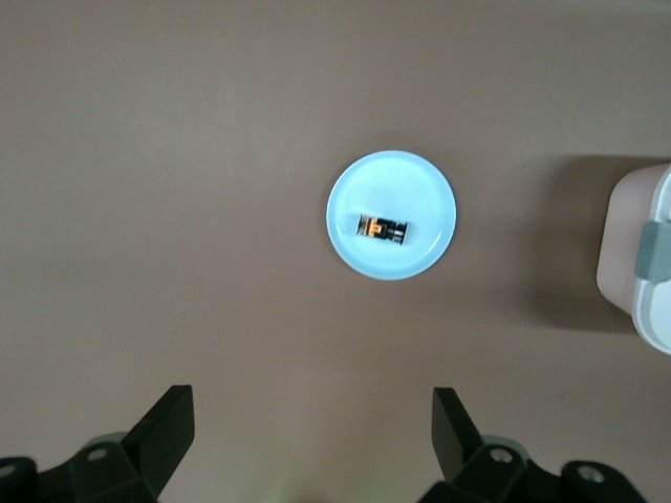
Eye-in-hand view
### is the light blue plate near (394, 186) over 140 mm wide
yes

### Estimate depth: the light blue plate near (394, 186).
It's 0.592 m away.

